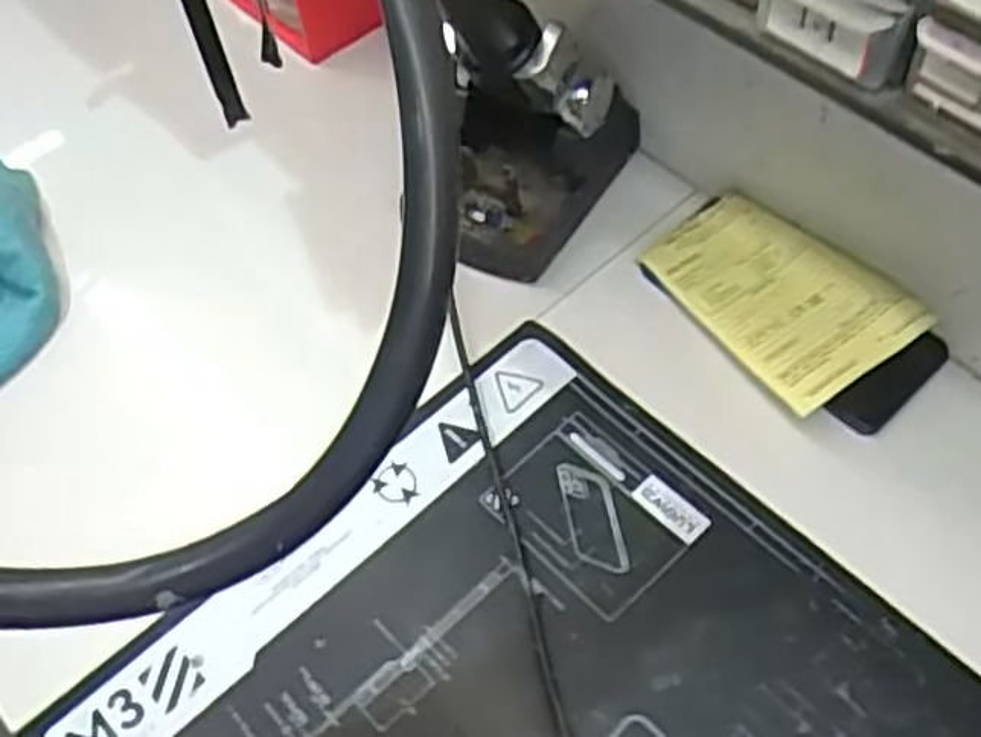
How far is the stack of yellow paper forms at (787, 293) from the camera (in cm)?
56.9
